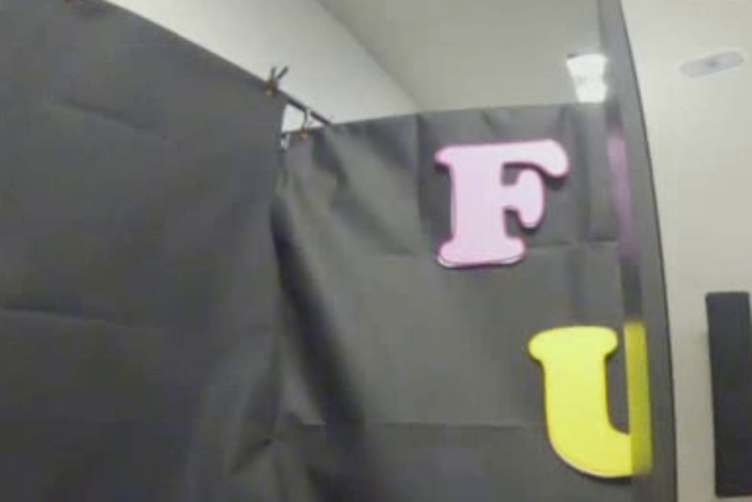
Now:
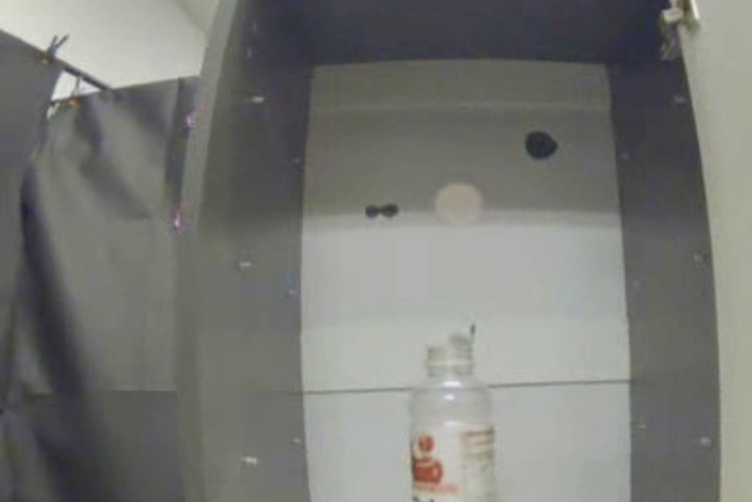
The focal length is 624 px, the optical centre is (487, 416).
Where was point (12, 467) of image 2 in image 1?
[282, 498]
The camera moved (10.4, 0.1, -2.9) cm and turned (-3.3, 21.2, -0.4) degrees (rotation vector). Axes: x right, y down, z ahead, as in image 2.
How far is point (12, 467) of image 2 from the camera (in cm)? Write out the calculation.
Same point in image 1: (282, 498)
Lens distortion: too large to triangulate
Estimated depth ≈ 80.3 cm
